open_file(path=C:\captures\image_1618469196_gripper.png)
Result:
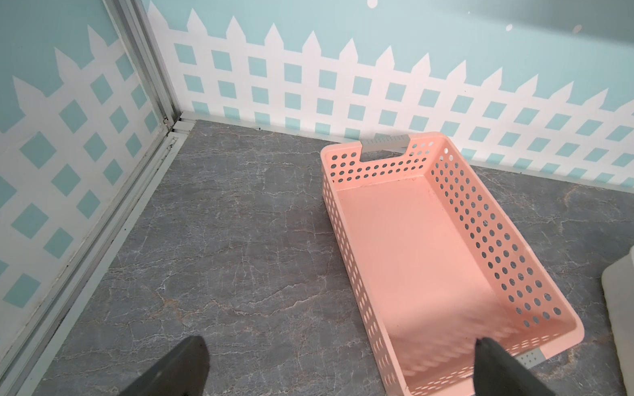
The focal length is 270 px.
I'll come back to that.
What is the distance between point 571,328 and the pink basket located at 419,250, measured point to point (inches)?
7
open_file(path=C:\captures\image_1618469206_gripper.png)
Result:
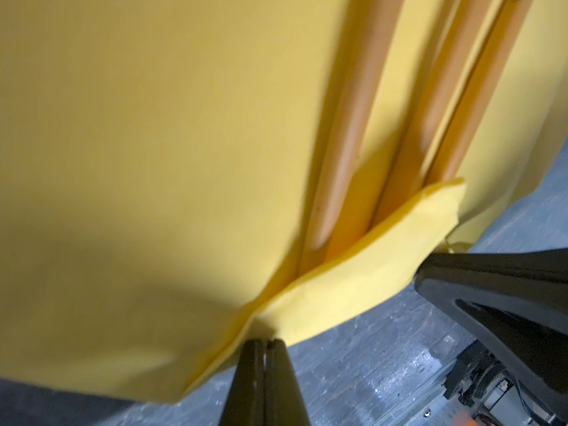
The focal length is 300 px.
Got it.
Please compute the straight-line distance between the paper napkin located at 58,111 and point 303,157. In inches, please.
2
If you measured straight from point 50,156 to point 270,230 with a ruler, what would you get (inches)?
2
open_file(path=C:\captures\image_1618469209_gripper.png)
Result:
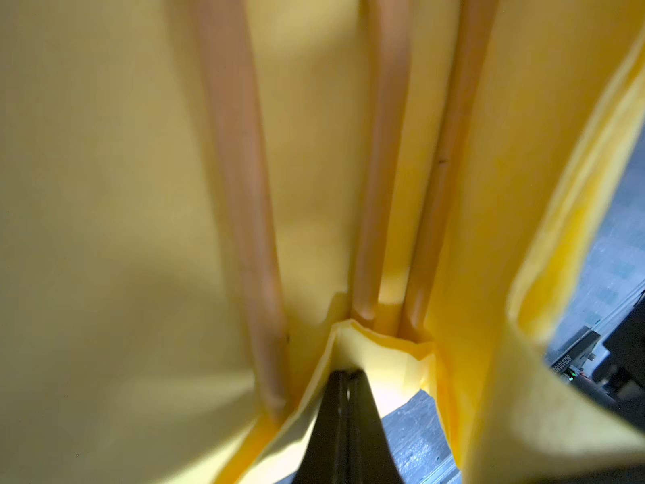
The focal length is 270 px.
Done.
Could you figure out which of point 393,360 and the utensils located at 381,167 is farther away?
point 393,360
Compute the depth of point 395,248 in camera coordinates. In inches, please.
3
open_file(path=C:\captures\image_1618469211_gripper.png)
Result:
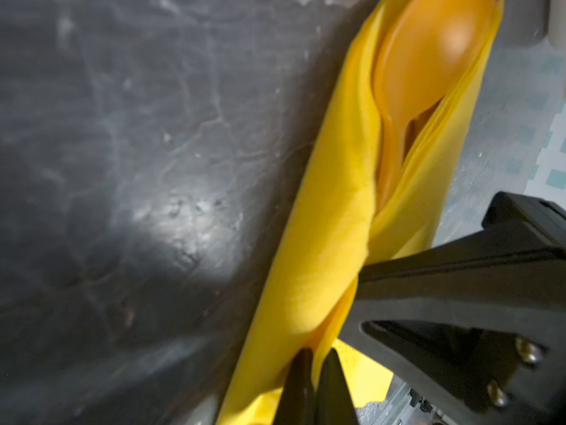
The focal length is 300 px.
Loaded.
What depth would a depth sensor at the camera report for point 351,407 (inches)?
3
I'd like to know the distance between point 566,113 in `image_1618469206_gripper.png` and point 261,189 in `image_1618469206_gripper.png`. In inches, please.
6
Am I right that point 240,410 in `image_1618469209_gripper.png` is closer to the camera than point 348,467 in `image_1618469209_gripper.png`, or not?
No
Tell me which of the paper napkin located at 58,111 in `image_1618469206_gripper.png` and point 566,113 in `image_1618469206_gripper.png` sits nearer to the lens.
paper napkin located at 58,111 in `image_1618469206_gripper.png`
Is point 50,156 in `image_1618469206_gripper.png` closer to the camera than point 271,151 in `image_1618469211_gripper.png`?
Yes
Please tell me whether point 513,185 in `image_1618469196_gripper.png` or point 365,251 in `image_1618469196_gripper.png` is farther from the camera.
point 513,185 in `image_1618469196_gripper.png`
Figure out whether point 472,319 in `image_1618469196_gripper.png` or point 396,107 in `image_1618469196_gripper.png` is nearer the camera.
point 472,319 in `image_1618469196_gripper.png`
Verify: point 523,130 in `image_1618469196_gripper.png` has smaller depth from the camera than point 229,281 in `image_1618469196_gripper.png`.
No
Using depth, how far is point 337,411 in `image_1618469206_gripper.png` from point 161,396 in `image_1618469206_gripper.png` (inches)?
5
